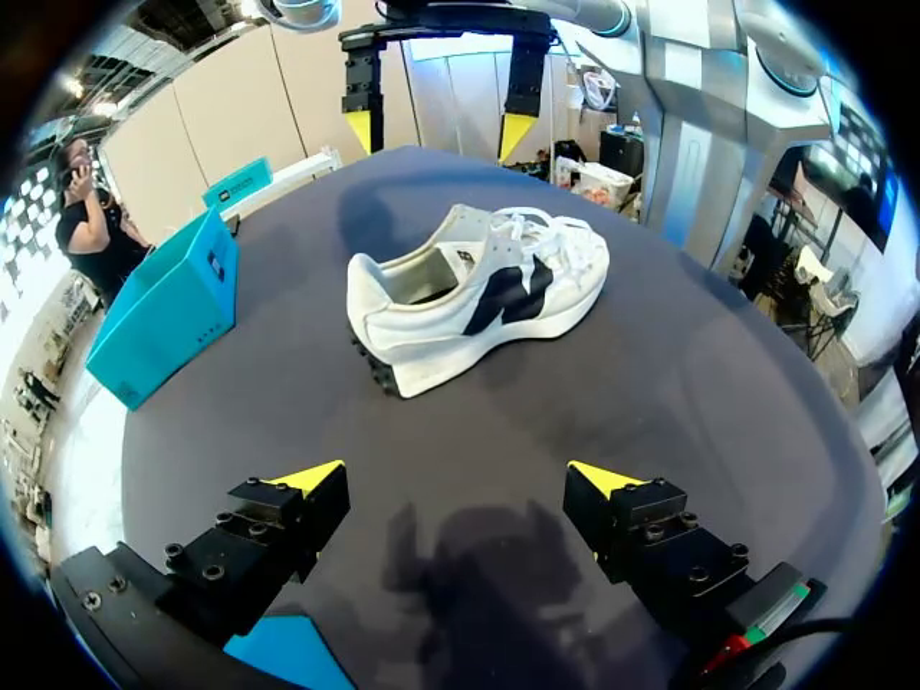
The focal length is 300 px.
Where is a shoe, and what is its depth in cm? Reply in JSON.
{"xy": [509, 273], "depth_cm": 24.0}
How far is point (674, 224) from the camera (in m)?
0.566
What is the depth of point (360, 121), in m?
0.151
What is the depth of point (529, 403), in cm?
25.5
